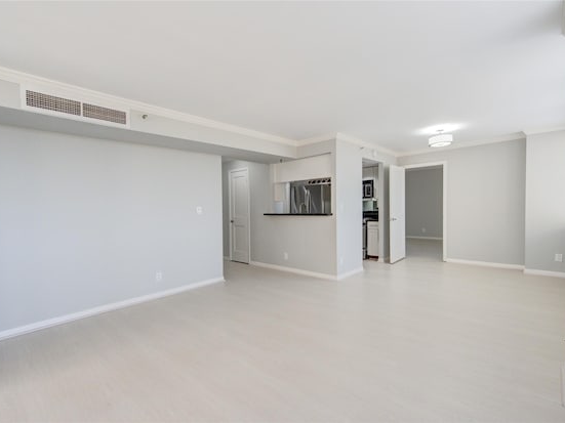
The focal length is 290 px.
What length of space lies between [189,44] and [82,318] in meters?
3.01

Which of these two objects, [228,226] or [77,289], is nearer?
[77,289]

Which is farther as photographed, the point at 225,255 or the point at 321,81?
the point at 225,255

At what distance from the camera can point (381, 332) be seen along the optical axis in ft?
8.87

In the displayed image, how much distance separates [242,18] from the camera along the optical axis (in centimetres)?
174

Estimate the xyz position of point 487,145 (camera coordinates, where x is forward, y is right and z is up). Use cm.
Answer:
(536, 378, 121)

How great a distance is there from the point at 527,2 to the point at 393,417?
2490 millimetres

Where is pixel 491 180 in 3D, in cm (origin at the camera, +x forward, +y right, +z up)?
(535, 385, 57)

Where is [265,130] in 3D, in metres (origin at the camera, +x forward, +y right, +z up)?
(4.27, -0.26, 1.20)

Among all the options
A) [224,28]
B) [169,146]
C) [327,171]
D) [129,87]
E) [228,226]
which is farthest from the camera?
[228,226]

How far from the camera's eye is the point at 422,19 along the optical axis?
1788 mm

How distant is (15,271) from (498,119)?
601cm

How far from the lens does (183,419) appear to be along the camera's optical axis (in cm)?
162

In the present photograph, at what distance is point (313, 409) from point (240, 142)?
3.30m

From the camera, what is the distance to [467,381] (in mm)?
1942

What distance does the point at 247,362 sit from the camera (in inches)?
87.1

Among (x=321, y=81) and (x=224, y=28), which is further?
(x=321, y=81)

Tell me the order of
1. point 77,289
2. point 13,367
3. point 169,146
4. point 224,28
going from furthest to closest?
point 169,146
point 77,289
point 13,367
point 224,28

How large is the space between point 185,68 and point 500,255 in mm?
5930

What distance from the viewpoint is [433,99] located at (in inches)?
124

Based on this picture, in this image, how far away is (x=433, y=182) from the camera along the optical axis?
928cm

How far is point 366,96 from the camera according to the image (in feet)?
9.97

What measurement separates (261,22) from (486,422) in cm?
263
